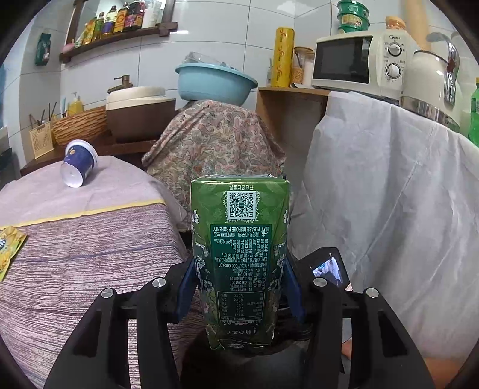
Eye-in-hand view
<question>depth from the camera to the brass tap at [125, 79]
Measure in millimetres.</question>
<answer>642</answer>
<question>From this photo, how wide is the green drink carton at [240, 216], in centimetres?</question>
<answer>4.6</answer>
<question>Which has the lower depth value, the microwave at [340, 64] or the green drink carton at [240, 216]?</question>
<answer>green drink carton</answer>
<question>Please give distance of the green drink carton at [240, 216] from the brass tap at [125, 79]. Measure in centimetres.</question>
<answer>102.0</answer>
